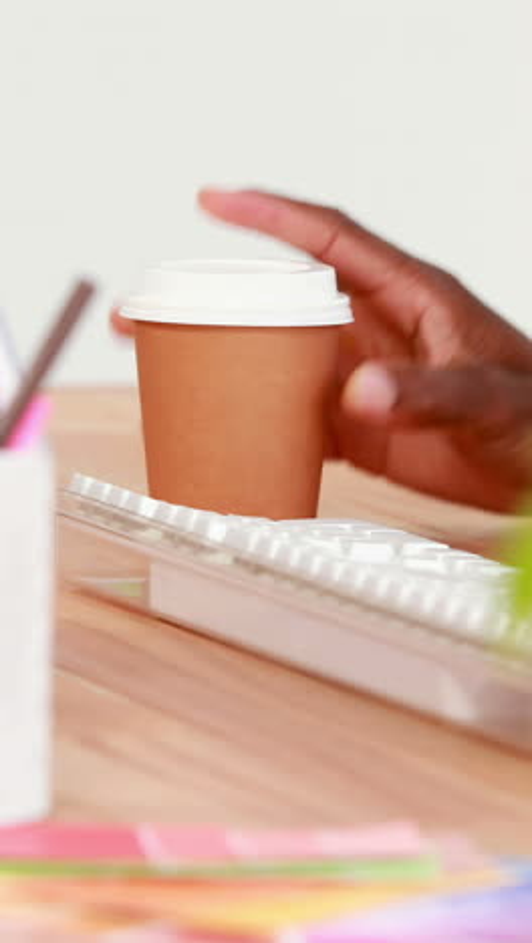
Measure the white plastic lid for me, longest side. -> roughly 0.088 m
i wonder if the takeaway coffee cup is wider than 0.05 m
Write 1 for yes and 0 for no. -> 1
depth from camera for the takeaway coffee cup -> roughly 1.093 m
